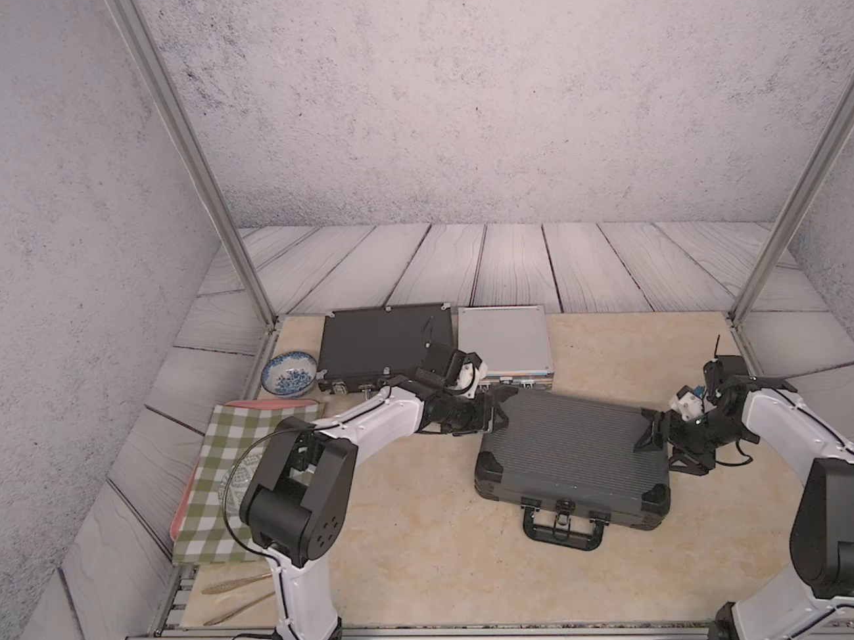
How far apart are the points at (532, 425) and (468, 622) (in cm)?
34.4
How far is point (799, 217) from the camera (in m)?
1.030
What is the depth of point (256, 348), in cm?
122.7
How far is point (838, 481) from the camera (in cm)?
47.2
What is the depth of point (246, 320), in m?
1.187
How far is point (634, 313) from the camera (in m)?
1.254
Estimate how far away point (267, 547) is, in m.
0.538
